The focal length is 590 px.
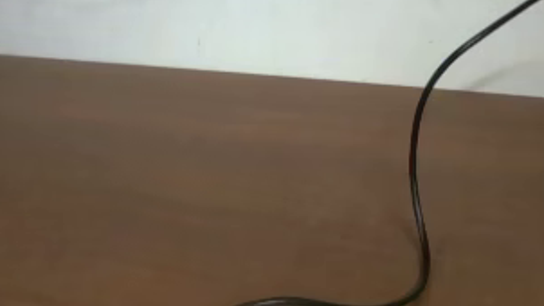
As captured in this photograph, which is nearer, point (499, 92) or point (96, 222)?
point (96, 222)

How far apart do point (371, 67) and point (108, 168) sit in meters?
0.287

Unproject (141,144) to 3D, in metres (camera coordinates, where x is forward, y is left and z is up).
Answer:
(0.542, 0.115, 0.007)

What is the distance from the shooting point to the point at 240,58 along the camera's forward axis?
26.37 inches

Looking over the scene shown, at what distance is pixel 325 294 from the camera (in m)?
0.350

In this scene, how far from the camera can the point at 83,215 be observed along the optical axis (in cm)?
44.8

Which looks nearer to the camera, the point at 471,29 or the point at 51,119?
the point at 471,29

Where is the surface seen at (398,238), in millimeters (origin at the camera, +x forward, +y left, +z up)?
(390, -87, -58)

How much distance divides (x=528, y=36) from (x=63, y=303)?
0.461m

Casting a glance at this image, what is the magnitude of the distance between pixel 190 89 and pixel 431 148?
0.278 meters

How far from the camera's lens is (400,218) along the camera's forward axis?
409mm

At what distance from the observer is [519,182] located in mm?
435

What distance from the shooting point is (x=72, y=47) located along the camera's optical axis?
2.447 ft

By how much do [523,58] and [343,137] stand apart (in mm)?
204

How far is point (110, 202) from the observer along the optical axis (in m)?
0.461

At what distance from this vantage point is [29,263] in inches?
15.81

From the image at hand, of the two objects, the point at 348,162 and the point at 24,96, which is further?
the point at 24,96

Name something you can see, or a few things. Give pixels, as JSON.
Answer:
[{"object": "cable", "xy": [417, 189]}]
